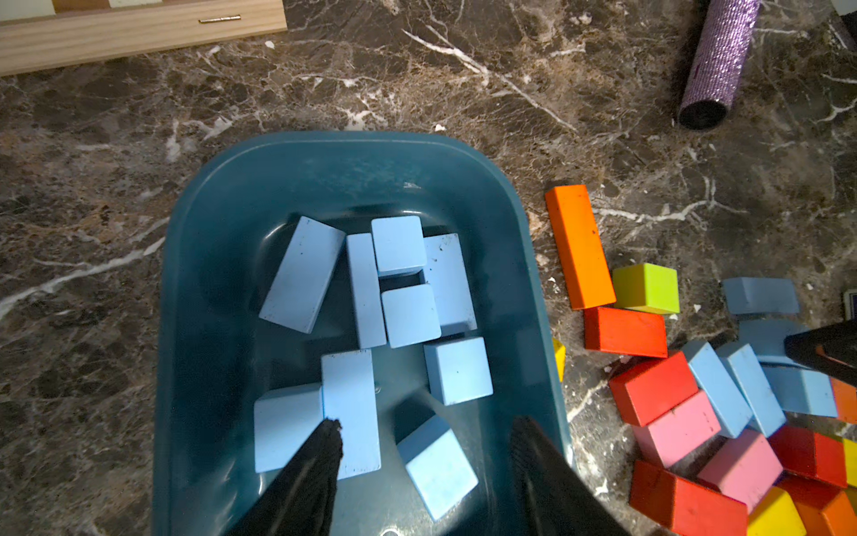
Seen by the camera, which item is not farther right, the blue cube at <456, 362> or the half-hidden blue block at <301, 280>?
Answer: The half-hidden blue block
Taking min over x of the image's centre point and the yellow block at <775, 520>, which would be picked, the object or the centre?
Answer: The centre
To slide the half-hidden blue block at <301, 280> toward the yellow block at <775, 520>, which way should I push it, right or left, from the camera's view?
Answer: Right
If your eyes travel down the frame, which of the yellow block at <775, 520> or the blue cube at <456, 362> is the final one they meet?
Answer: The yellow block
